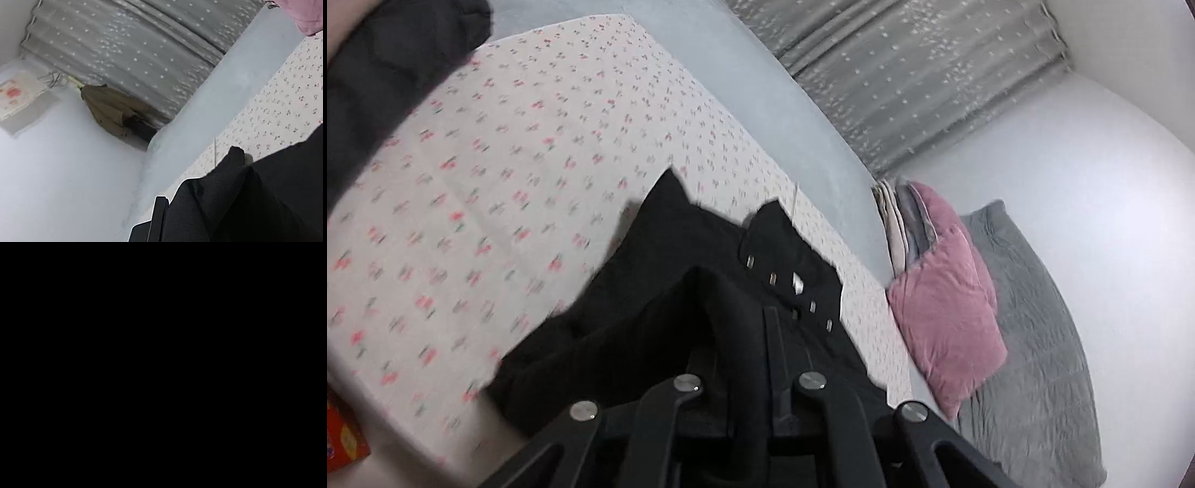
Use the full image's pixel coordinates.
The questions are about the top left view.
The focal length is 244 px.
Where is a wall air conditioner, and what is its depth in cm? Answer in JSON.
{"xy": [10, 96], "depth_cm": 196.1}
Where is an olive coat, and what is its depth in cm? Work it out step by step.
Location: (113, 112)
Edges: (99, 125), (121, 92)
Apparent span = √((121 - 99)² + (125 - 92)²) = 40 px
True span ≈ 44.9 cm
Distance = focal length · true span / apparent span = 244 · 44.9 / 40 = 273.9 cm
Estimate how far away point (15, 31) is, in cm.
224.7
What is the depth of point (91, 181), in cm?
215.8
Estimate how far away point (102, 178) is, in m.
2.27
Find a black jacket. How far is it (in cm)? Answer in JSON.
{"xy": [318, 210], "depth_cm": 27.1}
